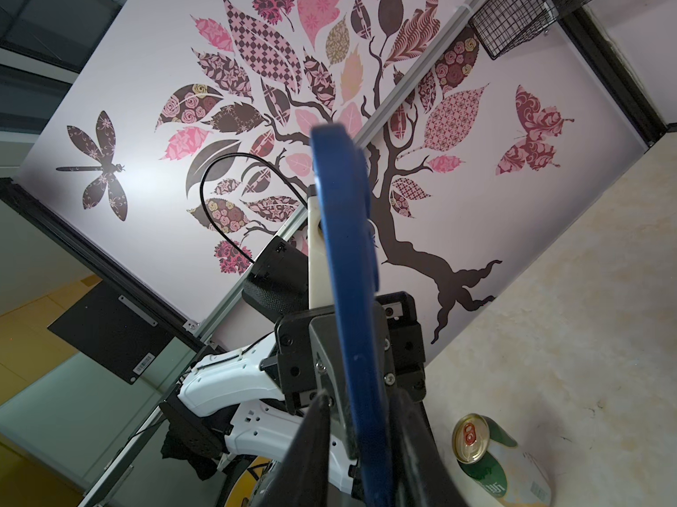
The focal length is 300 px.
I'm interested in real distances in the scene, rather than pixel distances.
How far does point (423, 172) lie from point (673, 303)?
44.3 centimetres

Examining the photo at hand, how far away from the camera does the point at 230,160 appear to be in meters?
0.66

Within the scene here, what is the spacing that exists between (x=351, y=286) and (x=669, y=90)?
83.5 cm

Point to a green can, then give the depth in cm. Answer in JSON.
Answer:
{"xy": [498, 464], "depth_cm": 33.5}

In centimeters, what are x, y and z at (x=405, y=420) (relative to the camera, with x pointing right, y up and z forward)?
(1.8, -4.0, 7.8)

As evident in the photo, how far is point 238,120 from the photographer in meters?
0.64

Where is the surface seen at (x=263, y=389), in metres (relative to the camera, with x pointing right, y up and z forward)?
(-0.084, -0.143, 0.356)

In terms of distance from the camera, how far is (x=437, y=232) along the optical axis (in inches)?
27.04

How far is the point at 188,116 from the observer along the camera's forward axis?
64.1cm

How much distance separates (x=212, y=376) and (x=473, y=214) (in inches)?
23.26

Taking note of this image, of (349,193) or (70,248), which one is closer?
(349,193)

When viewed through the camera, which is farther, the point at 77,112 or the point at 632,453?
the point at 77,112

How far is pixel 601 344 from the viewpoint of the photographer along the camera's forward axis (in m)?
0.41

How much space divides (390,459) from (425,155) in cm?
64.4

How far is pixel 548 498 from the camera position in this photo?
1.145 ft

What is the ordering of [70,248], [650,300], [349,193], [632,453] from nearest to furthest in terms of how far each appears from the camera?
[349,193], [632,453], [650,300], [70,248]

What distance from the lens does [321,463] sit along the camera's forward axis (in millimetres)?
76

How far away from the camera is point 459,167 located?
64.6cm
